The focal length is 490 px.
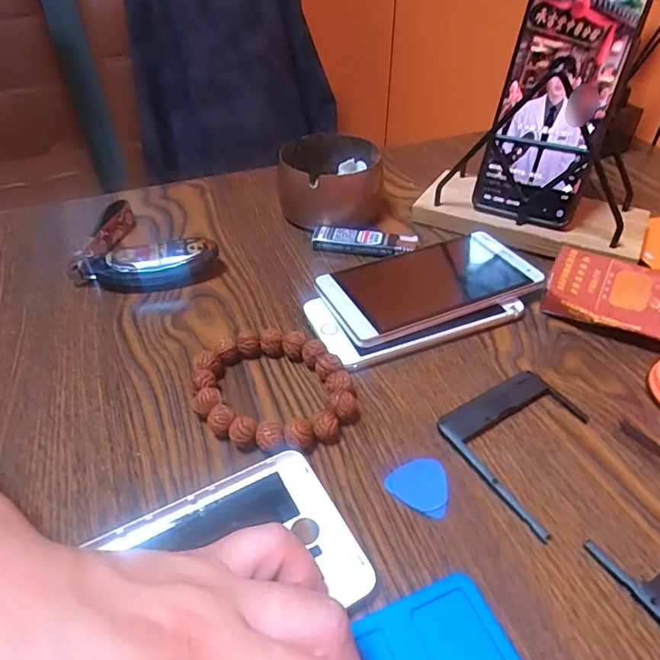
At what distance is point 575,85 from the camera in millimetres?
345

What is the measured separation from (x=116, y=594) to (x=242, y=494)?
94mm

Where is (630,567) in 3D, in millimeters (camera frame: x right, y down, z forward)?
(127, 100, 209)

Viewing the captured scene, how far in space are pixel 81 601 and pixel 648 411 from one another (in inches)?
10.97

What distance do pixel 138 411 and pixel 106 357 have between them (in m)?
0.052

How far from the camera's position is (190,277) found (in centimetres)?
35.5

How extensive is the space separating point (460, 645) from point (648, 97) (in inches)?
21.86

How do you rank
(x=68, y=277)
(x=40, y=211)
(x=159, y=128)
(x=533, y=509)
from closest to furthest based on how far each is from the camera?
(x=533, y=509)
(x=68, y=277)
(x=40, y=211)
(x=159, y=128)

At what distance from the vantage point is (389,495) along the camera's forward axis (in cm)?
23.3

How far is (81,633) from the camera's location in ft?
0.429

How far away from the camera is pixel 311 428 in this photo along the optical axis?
245 mm

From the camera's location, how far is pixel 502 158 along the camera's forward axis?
14.71 inches

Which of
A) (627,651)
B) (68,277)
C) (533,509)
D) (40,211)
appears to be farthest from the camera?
(40,211)

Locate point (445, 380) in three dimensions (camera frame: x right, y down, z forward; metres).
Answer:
(0.067, 0.029, 0.285)

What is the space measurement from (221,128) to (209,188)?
0.501 meters

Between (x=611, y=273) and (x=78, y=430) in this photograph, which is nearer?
(x=78, y=430)

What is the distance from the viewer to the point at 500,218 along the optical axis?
385 millimetres

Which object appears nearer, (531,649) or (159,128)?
(531,649)

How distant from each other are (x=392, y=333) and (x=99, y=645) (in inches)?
8.19

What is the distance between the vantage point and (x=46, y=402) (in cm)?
27.7

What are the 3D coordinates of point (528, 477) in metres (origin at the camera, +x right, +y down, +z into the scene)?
(0.096, 0.071, 0.239)

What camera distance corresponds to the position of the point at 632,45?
0.325 m

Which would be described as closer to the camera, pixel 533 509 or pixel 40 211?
pixel 533 509
